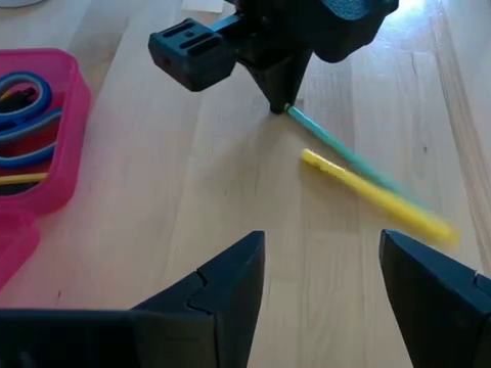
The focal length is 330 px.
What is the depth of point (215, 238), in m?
0.25
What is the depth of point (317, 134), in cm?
29.3
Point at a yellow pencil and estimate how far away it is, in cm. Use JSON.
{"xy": [416, 219], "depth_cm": 26.4}
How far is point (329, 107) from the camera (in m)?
0.31
